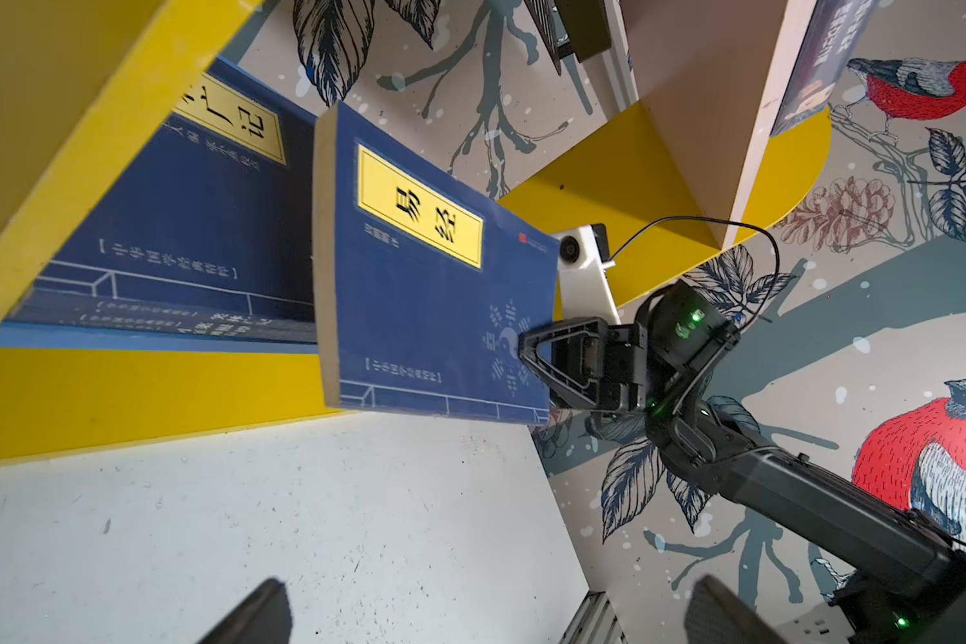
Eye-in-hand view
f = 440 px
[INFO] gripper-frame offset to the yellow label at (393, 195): 42 mm to the left, 56 mm up, 155 mm forward
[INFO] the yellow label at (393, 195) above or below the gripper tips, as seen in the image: above
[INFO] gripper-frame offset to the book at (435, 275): 24 mm to the left, 18 mm up, 158 mm forward
